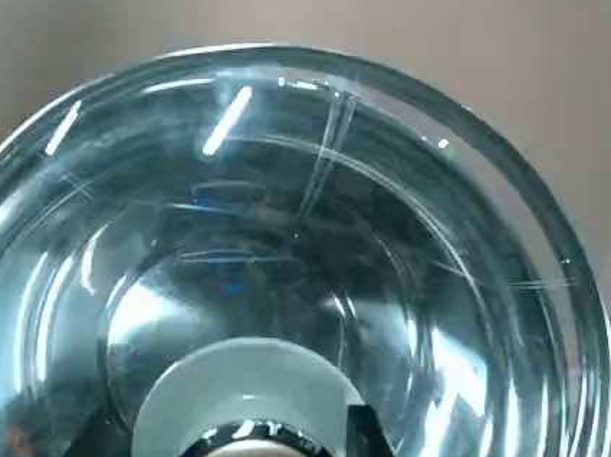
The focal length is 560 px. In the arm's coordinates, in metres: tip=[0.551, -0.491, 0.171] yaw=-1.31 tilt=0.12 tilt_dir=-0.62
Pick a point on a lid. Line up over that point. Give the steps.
Lid: pixel (304, 197)
Spot straight below the gripper: (227, 428)
Gap right in the image ≈ 0.029 m
Gap up in the image ≈ 0.067 m
Image right, in the arm's axes = (cos(yaw), sin(yaw)) = (cos(-1.31), sin(-1.31)) = (0.258, -0.966)
Image up, in the arm's axes = (-sin(yaw), cos(yaw)) = (0.966, 0.258)
Move = gap right * image right + gap up * image up = 0.029 * (0.258, -0.966) + 0.067 * (0.966, 0.258) = (0.072, -0.011) m
Target = tip + move = (0.551, -0.491) + (0.072, -0.011) = (0.623, -0.502) m
Length of the move = sqrt(0.072^2 + (-0.011)^2) = 0.073 m
Lined up already (within 0.02 m)? 0.073 >= 0.02, so no
